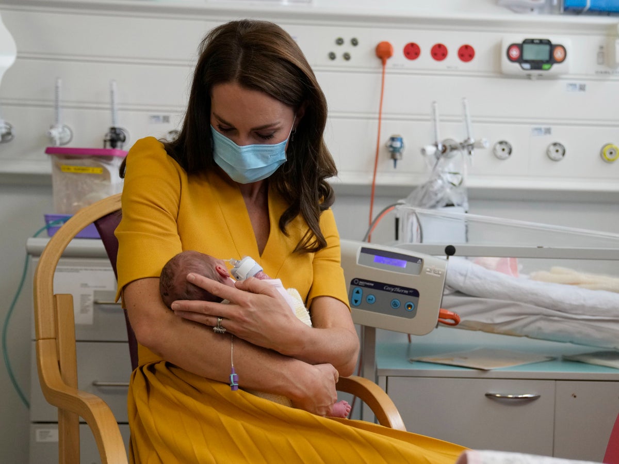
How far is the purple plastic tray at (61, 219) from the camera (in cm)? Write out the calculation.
Edges: (45, 225), (96, 227)
Actual span ≈ 17.8 cm
Span in the image = sqrt((96 - 45)^2 + (227 - 225)^2) = 51 px
Focal length ≈ 590 px
Distance from the camera = focal length * actual span / span in the image = 590 * 17.8 / 51 = 205.9 cm
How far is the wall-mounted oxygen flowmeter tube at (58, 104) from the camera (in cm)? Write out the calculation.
Edges: (57, 78), (58, 124)
Actual span ≈ 18.2 cm
Span in the image = sqrt((58 - 57)^2 + (124 - 78)^2) = 46 px
Distance from the camera = focal length * actual span / span in the image = 590 * 18.2 / 46 = 233.4 cm
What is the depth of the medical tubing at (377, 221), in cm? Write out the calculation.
Edges: (396, 202), (364, 242)
Actual span ≈ 20.3 cm
Span in the image = sqrt((396 - 364)^2 + (242 - 202)^2) = 51 px
Distance from the camera = focal length * actual span / span in the image = 590 * 20.3 / 51 = 234.8 cm
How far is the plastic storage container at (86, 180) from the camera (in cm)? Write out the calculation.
Edges: (45, 152), (127, 152)
Actual span ≈ 29.4 cm
Span in the image = 127 - 45 = 82 px
Distance from the camera = focal length * actual span / span in the image = 590 * 29.4 / 82 = 211.5 cm
